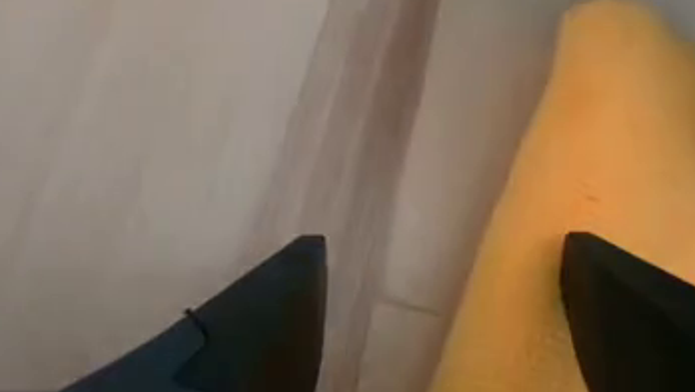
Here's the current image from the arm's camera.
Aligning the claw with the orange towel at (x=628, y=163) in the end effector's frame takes 4 cm to the right and 1 cm up.
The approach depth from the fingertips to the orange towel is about 3 cm.
